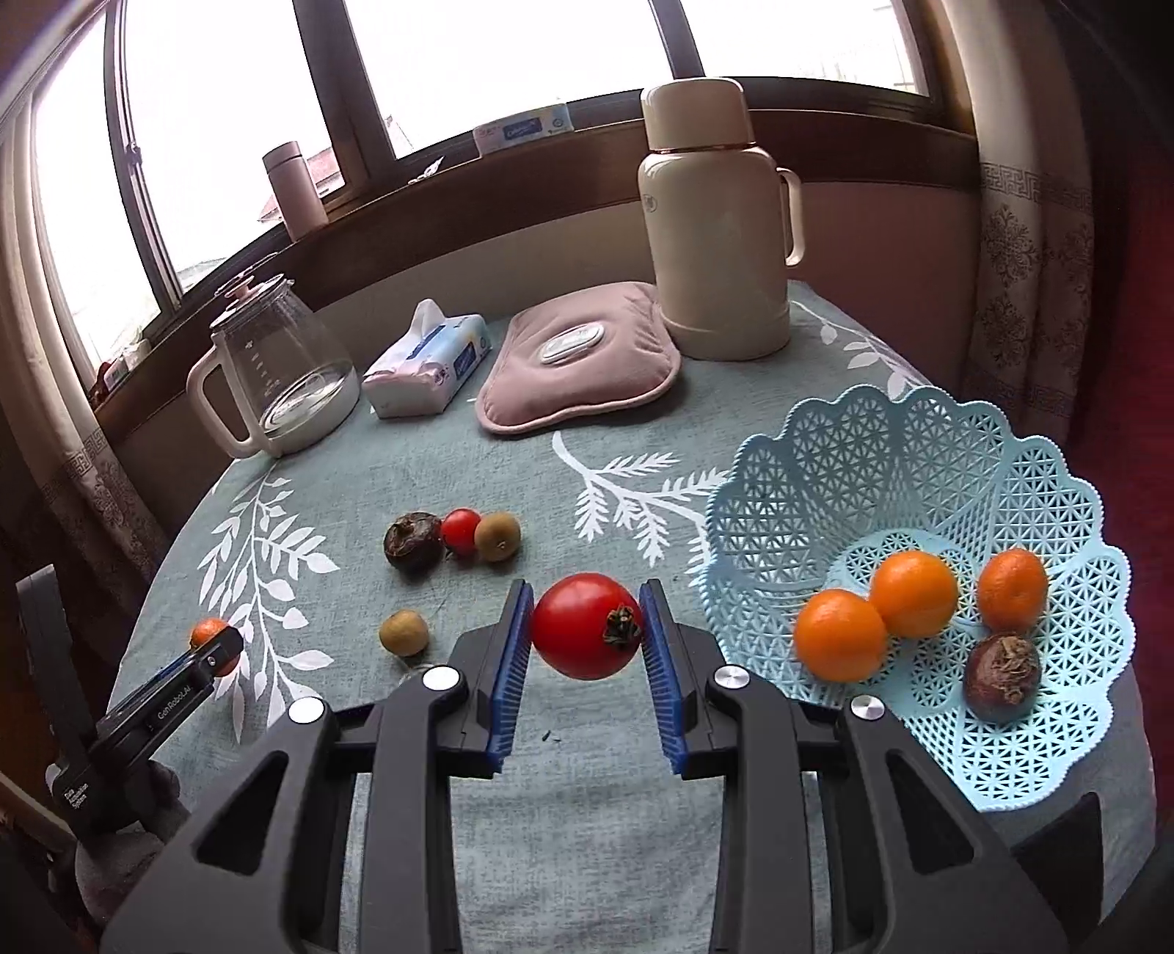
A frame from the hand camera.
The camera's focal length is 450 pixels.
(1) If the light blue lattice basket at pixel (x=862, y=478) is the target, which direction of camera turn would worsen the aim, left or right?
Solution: left
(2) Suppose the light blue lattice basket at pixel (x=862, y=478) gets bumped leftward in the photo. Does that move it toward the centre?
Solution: yes
